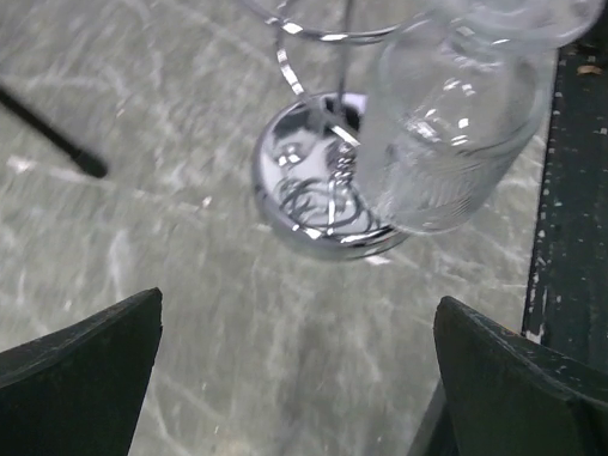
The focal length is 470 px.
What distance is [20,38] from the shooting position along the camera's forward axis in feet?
1.495

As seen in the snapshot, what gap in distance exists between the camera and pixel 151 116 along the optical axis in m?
0.414

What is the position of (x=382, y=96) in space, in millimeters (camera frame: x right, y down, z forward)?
(29, -49, 177)

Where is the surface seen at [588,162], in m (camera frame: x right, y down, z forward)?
(0.237, -0.055, 0.384)

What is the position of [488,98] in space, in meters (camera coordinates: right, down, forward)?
(0.066, -0.046, 0.166)

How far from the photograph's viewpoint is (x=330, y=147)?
37.0cm

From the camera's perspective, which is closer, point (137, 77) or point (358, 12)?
point (137, 77)

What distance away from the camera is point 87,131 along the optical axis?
409mm

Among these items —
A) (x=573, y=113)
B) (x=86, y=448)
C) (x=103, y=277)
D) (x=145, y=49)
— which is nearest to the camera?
(x=86, y=448)

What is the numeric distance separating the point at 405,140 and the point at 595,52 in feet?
1.211

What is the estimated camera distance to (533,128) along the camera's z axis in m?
0.170

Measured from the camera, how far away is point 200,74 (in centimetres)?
43.3

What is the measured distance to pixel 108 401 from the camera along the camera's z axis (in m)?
0.111

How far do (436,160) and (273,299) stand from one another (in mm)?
199

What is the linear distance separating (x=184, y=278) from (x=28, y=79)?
0.250 m

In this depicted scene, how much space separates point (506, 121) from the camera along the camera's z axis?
0.545 feet

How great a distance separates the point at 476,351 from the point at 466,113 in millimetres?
93

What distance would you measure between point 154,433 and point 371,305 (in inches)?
6.75

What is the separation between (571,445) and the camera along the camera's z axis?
68 mm

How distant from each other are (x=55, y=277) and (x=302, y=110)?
23.1cm

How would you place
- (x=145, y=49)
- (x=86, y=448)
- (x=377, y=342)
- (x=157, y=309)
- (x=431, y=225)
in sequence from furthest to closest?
1. (x=145, y=49)
2. (x=377, y=342)
3. (x=431, y=225)
4. (x=157, y=309)
5. (x=86, y=448)

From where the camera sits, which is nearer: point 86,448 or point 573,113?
point 86,448
